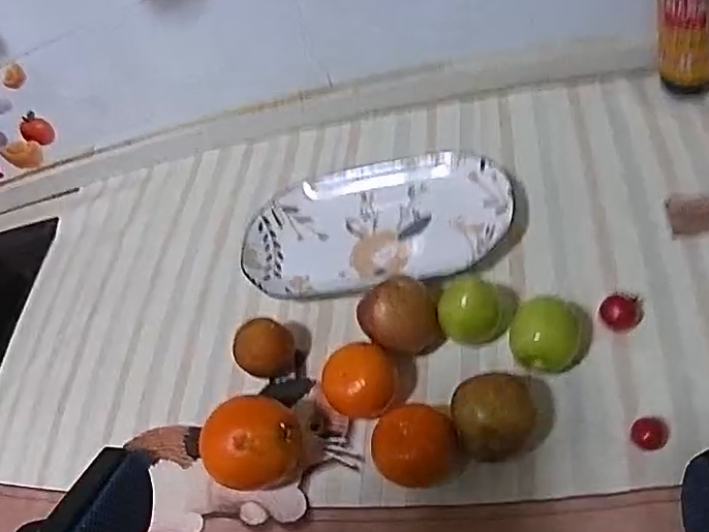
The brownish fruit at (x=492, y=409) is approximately 5.7 centimeters in width.
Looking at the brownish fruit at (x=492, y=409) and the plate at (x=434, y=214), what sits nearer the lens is the brownish fruit.
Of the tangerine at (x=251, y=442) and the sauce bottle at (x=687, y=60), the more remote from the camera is the sauce bottle.
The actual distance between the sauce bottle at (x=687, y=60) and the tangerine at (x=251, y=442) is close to 55.9 centimeters.
